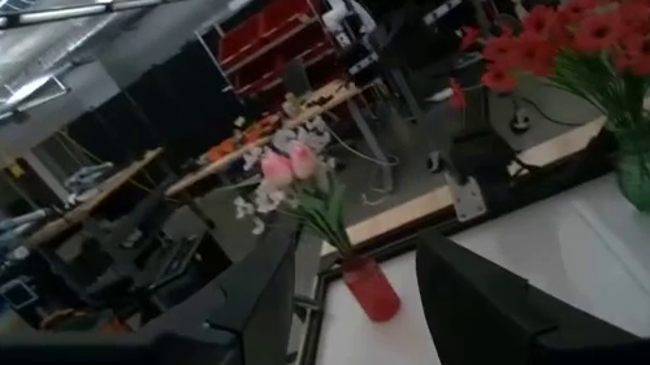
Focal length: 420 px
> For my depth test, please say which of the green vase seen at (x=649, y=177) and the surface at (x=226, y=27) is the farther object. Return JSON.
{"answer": "surface at (x=226, y=27)"}
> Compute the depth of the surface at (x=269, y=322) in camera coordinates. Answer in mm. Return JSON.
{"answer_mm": 76}
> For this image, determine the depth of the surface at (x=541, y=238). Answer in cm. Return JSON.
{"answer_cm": 63.2}
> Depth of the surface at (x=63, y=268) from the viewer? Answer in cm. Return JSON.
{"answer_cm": 353.5}
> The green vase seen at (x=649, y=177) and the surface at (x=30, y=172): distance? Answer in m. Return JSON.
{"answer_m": 5.143}
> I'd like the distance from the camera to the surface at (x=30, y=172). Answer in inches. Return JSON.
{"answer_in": 170.4}
